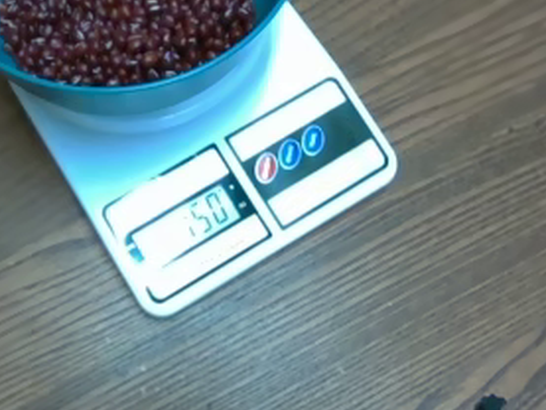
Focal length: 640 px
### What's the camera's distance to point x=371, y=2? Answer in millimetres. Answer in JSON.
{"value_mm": 390}

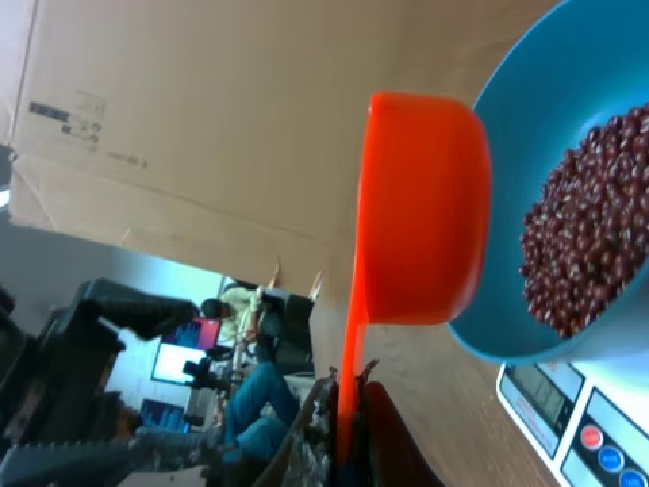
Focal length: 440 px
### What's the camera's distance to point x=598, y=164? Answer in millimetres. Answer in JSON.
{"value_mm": 218}

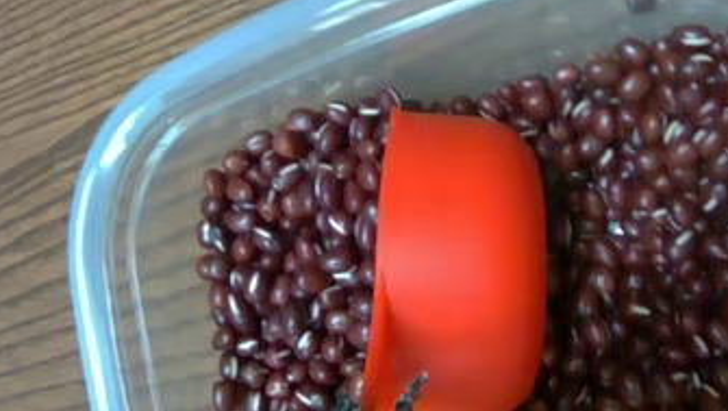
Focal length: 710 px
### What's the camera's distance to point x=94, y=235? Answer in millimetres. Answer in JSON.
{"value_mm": 144}

